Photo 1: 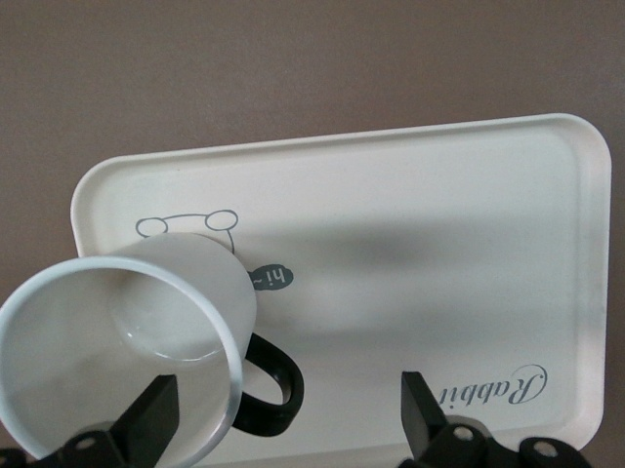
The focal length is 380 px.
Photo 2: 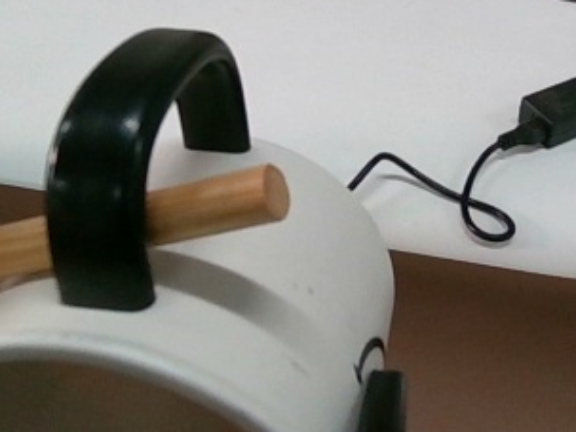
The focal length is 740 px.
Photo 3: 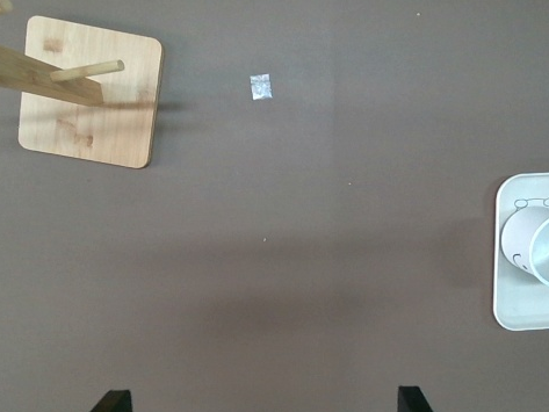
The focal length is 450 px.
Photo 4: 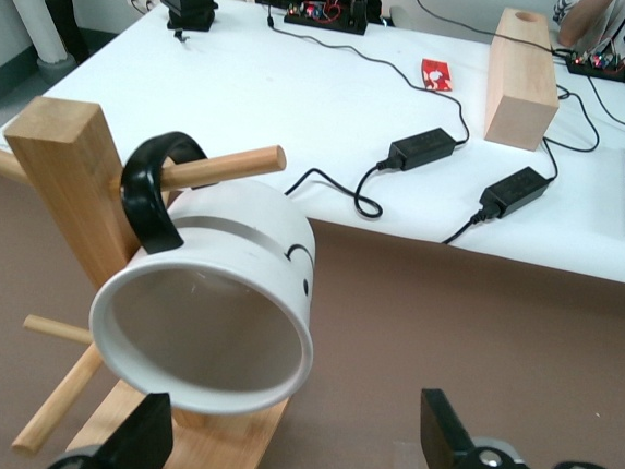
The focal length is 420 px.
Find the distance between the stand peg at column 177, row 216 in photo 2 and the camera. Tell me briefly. Somewhere near 0.120 m.
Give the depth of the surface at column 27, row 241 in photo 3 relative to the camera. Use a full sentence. The camera is 0.602 m from the surface at column 27, row 241 in photo 3.
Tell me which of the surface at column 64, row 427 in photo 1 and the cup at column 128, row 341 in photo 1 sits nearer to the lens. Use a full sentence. The nearer one is the surface at column 64, row 427 in photo 1.
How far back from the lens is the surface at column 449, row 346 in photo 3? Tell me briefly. Around 0.614 m.
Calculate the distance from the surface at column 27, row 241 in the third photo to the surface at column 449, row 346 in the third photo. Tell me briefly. It's about 0.592 m.
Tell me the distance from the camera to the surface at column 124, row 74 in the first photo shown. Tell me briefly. Looks like 0.207 m.
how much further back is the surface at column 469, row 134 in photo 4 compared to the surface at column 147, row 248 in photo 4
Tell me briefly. My estimate is 0.589 m.
